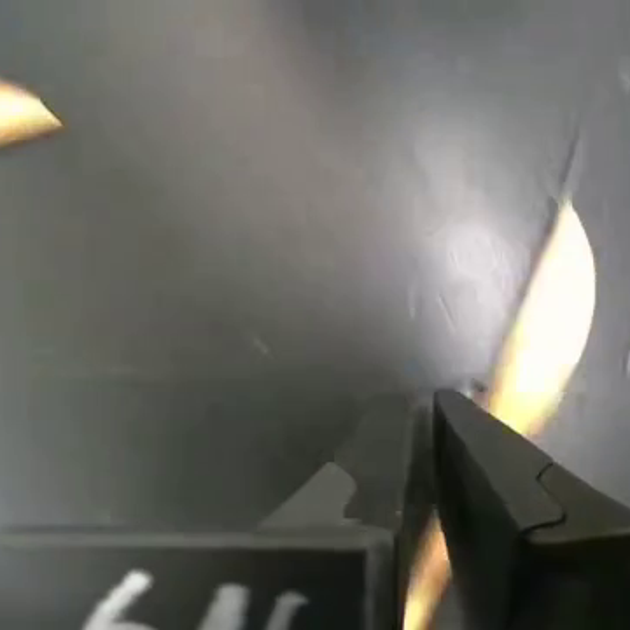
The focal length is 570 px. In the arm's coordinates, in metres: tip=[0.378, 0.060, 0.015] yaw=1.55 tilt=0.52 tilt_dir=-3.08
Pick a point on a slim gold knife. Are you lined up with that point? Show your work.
Slim gold knife: pixel (546, 324)
Spot straight below the gripper: (417, 413)
Gap right in the image ≈ 0.030 m
Gap up in the image ≈ 0.020 m
Image right, in the arm's axes = (cos(yaw), sin(yaw)) = (cos(1.55), sin(1.55)) = (0.021, 1.000)
Image up, in the arm's axes = (-sin(yaw), cos(yaw)) = (-1.000, 0.021)
Move = gap right · image right + gap up · image up = 0.030 · (0.021, 1.000) + 0.020 · (-1.000, 0.021) = (-0.019, 0.030) m
New position = tip + move = (0.378, 0.060) + (-0.019, 0.030) = (0.359, 0.090) m
Length of the move = √((-0.019)² + 0.030²) = 0.036 m
Lined up (within 0.02 m)? 0.036 ≥ 0.02, so no
